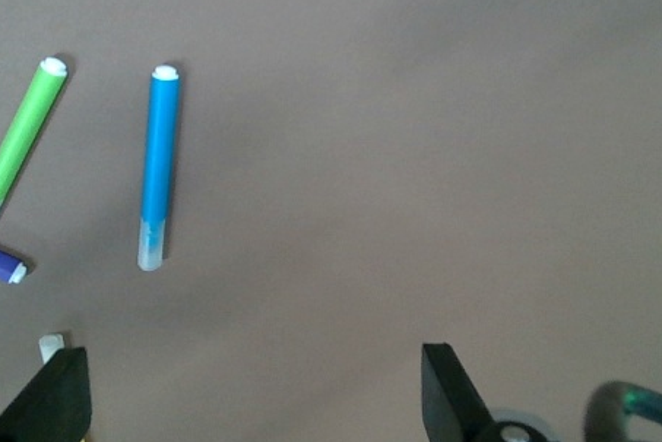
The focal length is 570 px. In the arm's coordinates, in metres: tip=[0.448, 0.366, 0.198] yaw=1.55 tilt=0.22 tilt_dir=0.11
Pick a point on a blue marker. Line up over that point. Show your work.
Blue marker: at (164, 87)
Where the gripper would land: (262, 139)
Error right in the picture ≈ -0.055 m
Error up in the picture ≈ 0.038 m
Picture right, in the arm's axes = (cos(yaw), sin(yaw)) = (cos(1.55), sin(1.55)) = (0.021, 1.000)
Picture up, in the arm's axes = (-sin(yaw), cos(yaw)) = (-1.000, 0.021)
Move = error right × picture right + error up × picture up = -0.055 × (0.021, 1.000) + 0.038 × (-1.000, 0.021) = (-0.039, -0.054) m
Goal = tip + move = (0.448, 0.366) + (-0.039, -0.054) = (0.409, 0.312) m
Distance to move = √((-0.039)² + (-0.054)²) = 0.067 m
Lined up already (within 0.02 m)? 0.067 ≥ 0.02, so no
